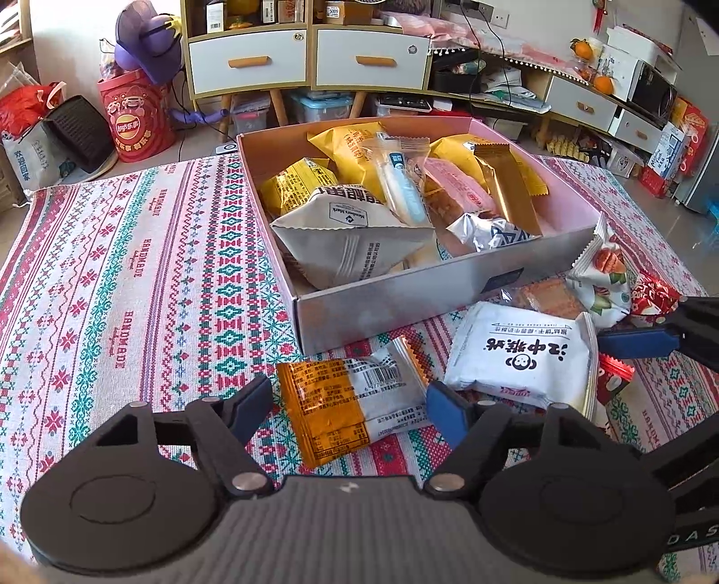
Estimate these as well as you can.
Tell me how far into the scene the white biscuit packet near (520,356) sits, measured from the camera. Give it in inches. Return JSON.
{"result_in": 5.5}
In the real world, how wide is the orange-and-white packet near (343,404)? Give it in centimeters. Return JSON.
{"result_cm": 4.1}
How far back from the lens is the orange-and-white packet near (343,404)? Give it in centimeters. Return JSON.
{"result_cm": 14.4}
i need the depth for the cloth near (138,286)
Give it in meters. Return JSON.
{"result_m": 0.191}
